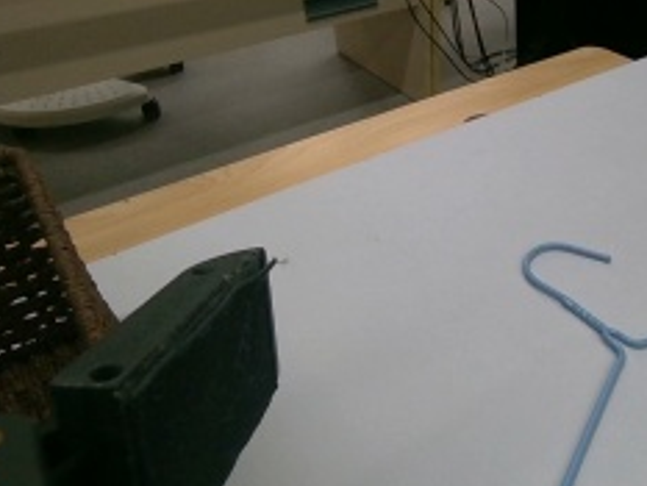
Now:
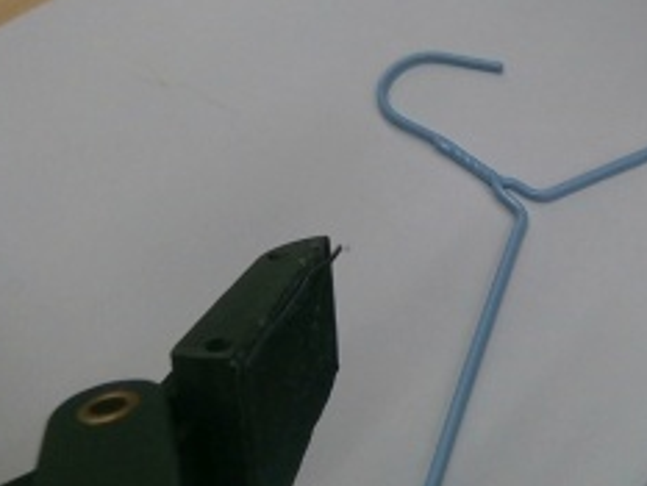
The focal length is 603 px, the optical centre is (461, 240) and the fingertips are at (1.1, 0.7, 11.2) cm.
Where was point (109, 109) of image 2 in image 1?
[342, 251]
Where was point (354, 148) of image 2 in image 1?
[505, 297]
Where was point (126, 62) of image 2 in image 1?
[354, 223]
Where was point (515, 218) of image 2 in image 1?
[616, 356]
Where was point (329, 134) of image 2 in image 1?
[488, 286]
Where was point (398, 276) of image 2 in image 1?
[532, 382]
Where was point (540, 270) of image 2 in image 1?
[634, 392]
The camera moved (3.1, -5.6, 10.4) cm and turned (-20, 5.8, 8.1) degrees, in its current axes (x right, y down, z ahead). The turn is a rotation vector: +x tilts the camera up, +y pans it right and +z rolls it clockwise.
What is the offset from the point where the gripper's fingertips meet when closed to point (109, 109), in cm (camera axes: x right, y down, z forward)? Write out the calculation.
Match in image 1: (342, 251)
Lens distortion: small
Without the rotation = (342, 251) rotated by (20, -5.8, -8.1) degrees = (256, 54)
Disparity in x = 256 - 109 = 147 px
Pixels from centre = 256 - 461 = -205 px
Depth = (focal length * move right - pixels from centre * move ahead) / disparity = (603 * 3.1 - (-205) * 10.4) / 147 = (1869.3 - (-2132)) / 147 = 4001.3 / 147 = 27.2 cm
Right of the camera: about -16.0 cm
Down from the camera: about -6.0 cm
Offset = (right, down, depth) - fingertips = (-16.0, -6.0, 27.2) - (1.1, 0.7, 11.2) = (-17.1, -6.7, 16.0) cm
Is that point where the fingertips would close? no
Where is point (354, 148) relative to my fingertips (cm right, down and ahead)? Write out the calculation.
Match in image 1: (505, 297)
Lens distortion: small
Without the rotation = (505, 297) rotated by (20, -5.8, -8.1) degrees = (436, 81)
Disparity in x = 436 - 354 = 82 px
Pixels from centre = 436 - 461 = -25 px
Depth = (focal length * move right - pixels from centre * move ahead) / disparity = (603 * 3.1 - (-25) * 10.4) / 82 = (1869.3 - (-260)) / 82 = 2129.3 / 82 = 26.0 cm
Right of the camera = (x - centre x) * depth / focal length = (354 - 461) * 26.0 / 603 = -4.6 cm
Down from the camera = (y - centre y) * depth / focal length = (148 - 240) * 26.0 / 603 = -4.0 cm
Offset = (right, down, depth) - fingertips = (-4.6, -4.0, 26.0) - (1.1, 0.7, 11.2) = (-5.7, -4.7, 14.8) cm
Is that point where the fingertips would close? no
